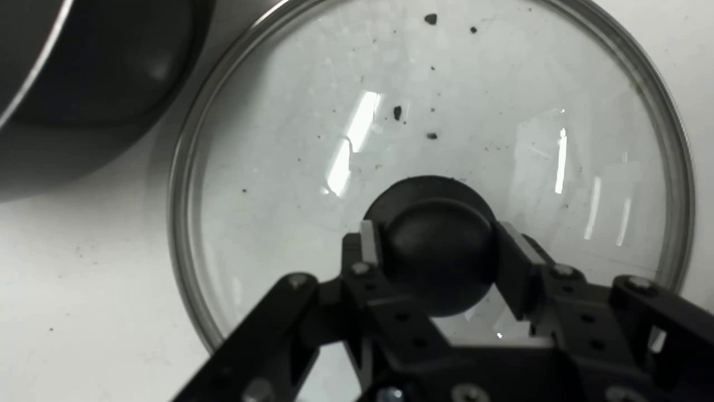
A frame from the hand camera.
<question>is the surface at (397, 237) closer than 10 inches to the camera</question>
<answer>Yes</answer>
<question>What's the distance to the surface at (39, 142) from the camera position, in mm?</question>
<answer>Its depth is about 129 millimetres.</answer>
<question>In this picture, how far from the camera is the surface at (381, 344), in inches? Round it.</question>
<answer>4 inches or so.</answer>
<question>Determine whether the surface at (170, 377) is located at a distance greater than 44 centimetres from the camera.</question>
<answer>No</answer>
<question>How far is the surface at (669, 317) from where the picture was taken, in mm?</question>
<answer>105 millimetres or so.</answer>
